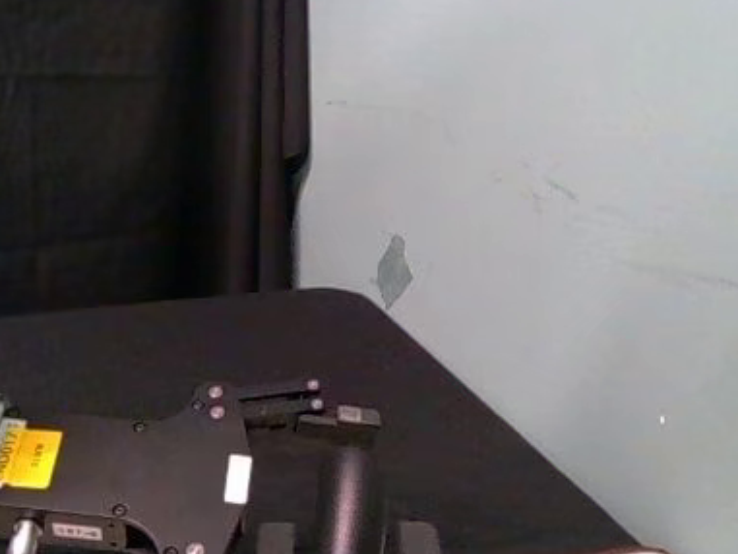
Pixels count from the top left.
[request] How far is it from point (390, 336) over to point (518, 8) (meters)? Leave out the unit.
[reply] 0.30
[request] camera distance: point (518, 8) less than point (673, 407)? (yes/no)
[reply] No
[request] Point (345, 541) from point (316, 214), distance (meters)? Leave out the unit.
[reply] 0.76
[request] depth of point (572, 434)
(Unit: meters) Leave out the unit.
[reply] 0.53
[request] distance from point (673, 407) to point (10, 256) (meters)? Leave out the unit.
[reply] 0.70
